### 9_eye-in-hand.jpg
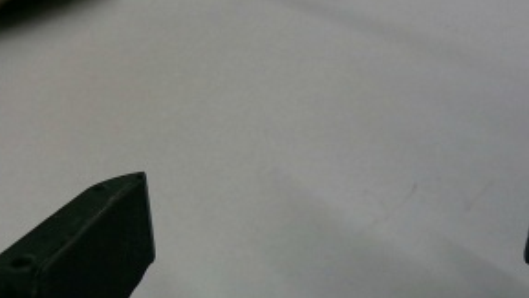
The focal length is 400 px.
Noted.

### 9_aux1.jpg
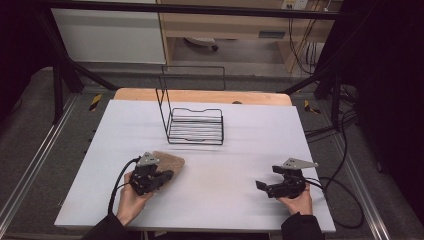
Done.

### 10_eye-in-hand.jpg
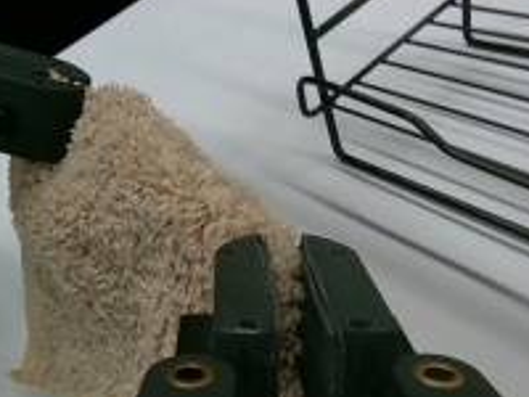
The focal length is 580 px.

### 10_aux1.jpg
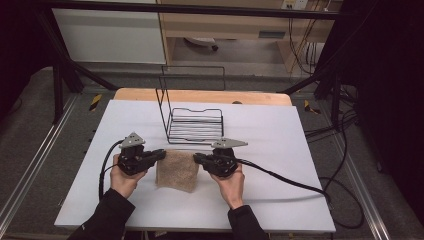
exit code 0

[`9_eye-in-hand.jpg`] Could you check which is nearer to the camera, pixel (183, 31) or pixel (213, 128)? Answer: pixel (213, 128)
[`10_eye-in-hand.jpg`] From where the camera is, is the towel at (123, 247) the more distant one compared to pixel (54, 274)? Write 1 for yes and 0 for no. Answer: 0
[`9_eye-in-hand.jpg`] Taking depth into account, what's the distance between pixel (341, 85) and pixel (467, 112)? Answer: approx. 5.5 cm
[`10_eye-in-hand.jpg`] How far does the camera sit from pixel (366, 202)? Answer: approx. 25.7 cm
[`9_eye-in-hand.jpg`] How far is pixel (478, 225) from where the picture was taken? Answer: approx. 12.3 cm
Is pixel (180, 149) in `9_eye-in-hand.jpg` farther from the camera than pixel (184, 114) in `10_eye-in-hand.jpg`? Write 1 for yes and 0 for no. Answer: 0
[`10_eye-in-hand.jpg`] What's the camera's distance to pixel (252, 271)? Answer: approx. 9.4 cm
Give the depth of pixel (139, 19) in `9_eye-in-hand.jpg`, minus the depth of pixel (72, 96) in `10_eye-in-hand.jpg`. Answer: 10.5 cm
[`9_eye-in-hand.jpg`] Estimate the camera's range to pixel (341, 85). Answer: approx. 17.9 cm
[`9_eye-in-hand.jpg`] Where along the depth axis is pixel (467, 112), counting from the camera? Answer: approx. 15.1 cm
